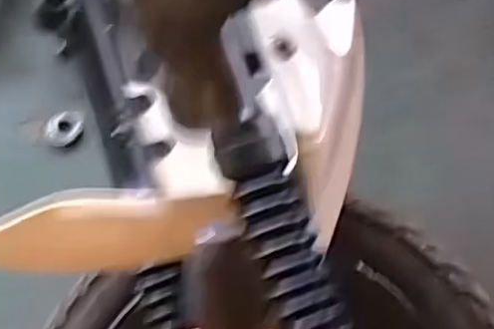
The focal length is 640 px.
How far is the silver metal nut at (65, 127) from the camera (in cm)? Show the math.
Edges: (42, 129), (84, 129)
True size: about 5.2 cm
Apparent size = 84 - 42 = 42 px
Distance from the camera = focal length * true size / apparent size = 640 * 5.2 / 42 = 79.2 cm
